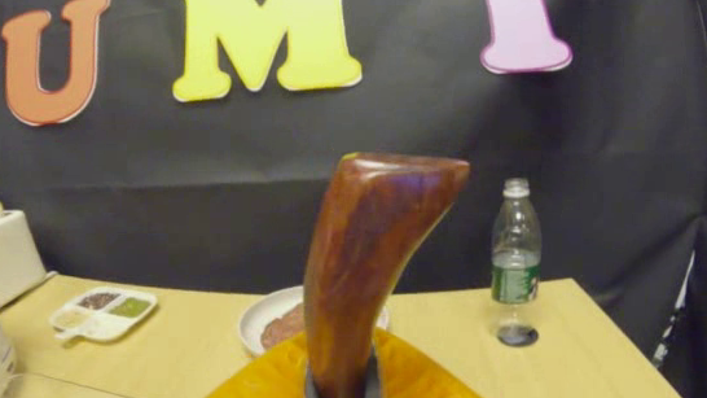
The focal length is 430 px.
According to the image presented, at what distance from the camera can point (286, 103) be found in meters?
0.703

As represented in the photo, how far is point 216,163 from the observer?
0.726 m

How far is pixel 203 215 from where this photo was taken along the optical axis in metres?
0.746

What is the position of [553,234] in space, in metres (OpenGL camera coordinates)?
(0.382, -0.081, -0.733)

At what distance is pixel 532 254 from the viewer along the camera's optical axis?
18.09 inches

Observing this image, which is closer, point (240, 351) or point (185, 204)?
point (240, 351)

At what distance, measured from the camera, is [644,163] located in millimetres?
679

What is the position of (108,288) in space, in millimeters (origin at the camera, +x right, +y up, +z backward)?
(-443, -194, -652)

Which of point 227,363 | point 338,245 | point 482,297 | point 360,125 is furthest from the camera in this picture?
point 360,125

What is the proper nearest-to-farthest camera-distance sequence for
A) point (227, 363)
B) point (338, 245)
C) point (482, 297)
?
point (338, 245) → point (227, 363) → point (482, 297)

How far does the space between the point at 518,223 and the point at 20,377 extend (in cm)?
68.8

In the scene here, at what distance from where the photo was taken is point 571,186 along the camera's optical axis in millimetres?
706

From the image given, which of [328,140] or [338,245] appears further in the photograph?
[328,140]

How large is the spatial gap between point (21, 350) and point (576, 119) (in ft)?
3.367

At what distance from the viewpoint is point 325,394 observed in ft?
0.354

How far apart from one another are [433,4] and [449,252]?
506 millimetres

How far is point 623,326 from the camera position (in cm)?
78.8

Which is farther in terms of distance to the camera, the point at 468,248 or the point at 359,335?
the point at 468,248

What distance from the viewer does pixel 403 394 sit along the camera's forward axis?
102 mm

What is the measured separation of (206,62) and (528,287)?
2.208 ft

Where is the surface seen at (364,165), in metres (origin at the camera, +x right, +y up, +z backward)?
(0.003, 0.009, -0.095)

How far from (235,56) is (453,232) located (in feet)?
1.770

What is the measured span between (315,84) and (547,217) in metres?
0.506
